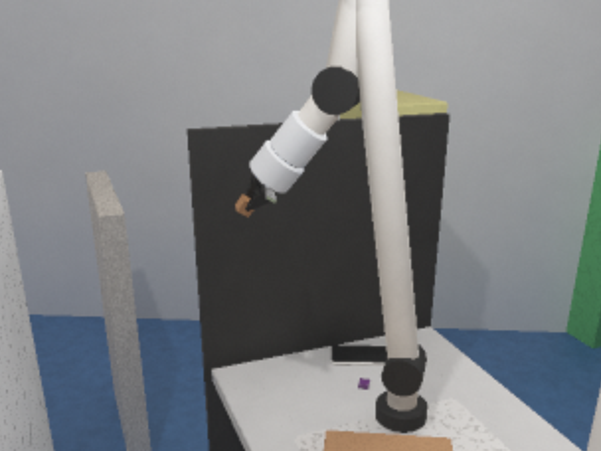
The z-distance from the camera to point (x=95, y=442) is eight feet.
The camera's distance to point (x=350, y=335) comes out to five feet.
The distance from point (x=410, y=438) to the phone at pixel (x=358, y=355) is one foot.
The estimated distance from point (x=396, y=359) to point (x=341, y=6) is two feet.
From the viewpoint of this photo, the phone at pixel (x=358, y=355) is four feet away.
